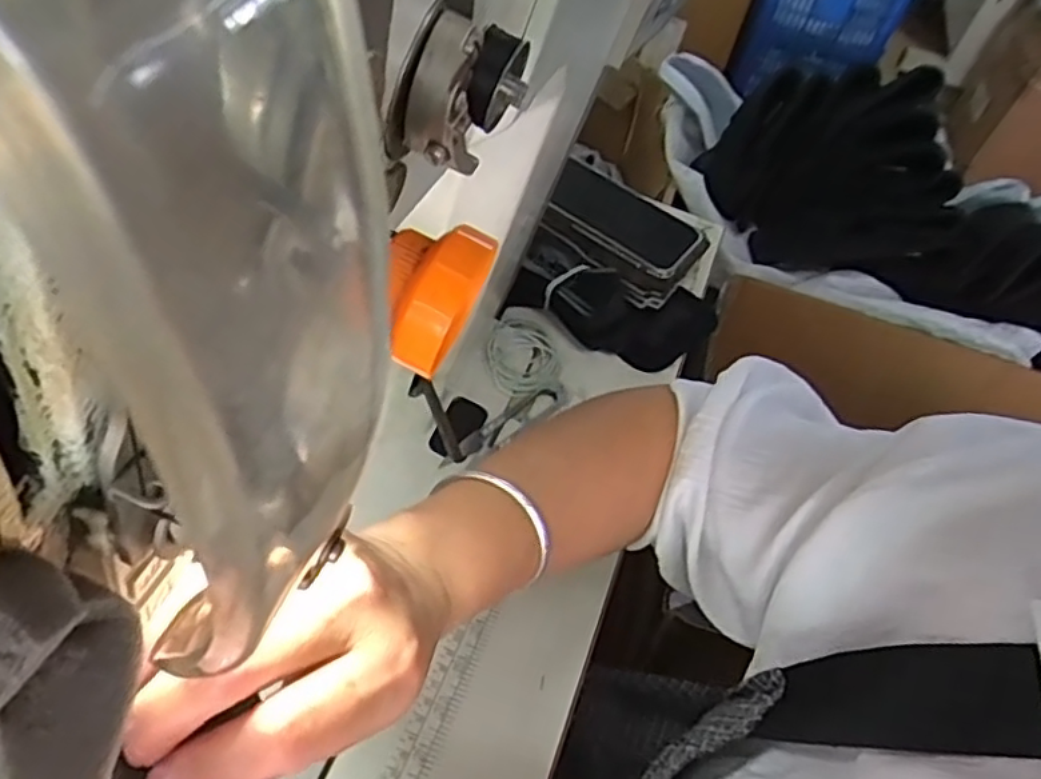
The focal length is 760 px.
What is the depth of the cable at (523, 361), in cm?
59.2
